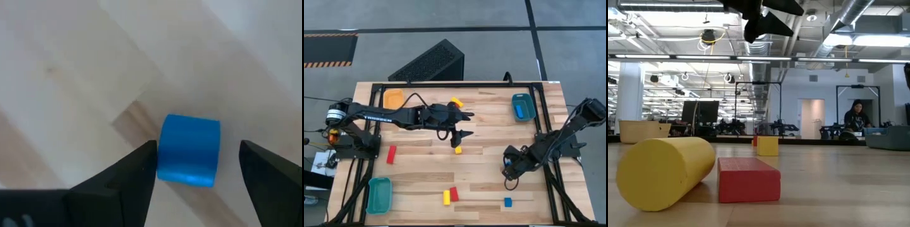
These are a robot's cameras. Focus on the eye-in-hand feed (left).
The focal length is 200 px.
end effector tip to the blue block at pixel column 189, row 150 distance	12 mm
